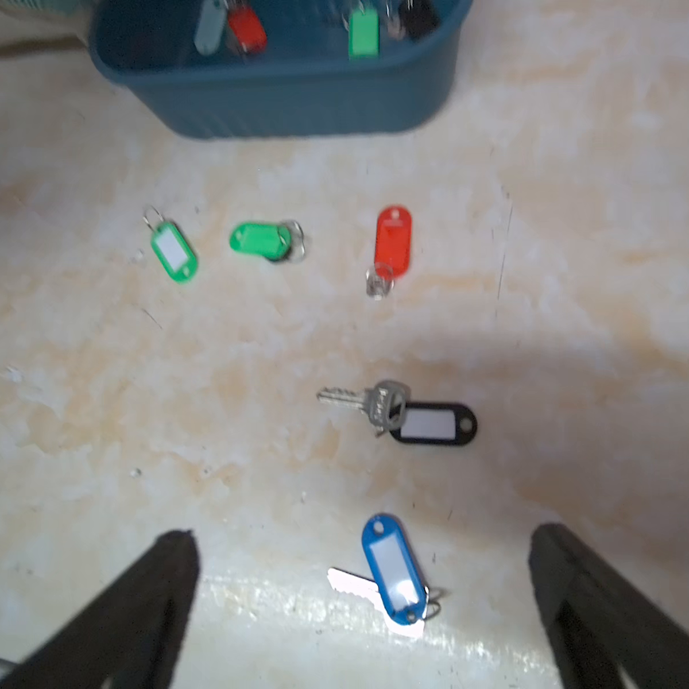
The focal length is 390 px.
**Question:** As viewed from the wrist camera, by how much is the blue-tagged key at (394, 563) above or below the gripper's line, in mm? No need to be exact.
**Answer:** Down: 97 mm.

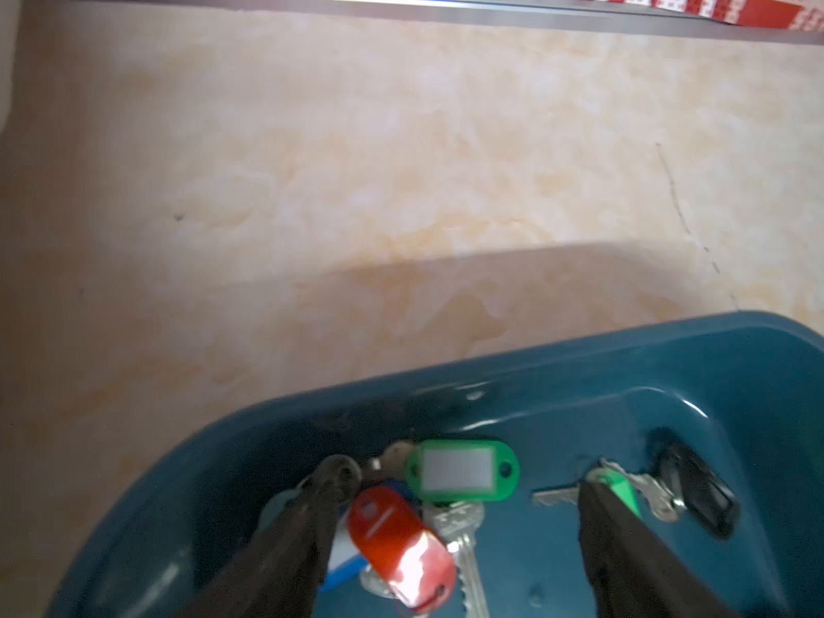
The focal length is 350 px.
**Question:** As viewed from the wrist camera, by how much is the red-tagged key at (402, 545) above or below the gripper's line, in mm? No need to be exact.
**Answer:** Down: 46 mm.

